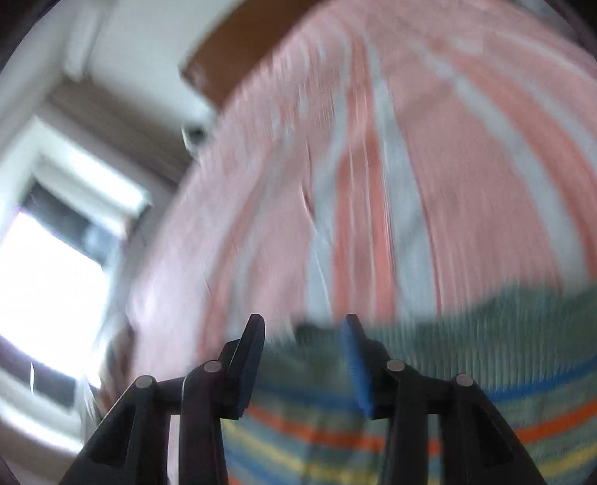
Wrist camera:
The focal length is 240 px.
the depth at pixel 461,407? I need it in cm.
Around 4.7 centimeters
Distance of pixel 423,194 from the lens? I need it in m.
Around 0.157 meters
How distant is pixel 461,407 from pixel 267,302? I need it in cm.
Around 18.2 centimeters
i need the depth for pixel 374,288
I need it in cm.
Around 14.9 centimeters
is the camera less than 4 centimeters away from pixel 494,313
No
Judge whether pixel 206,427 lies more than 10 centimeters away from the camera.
No
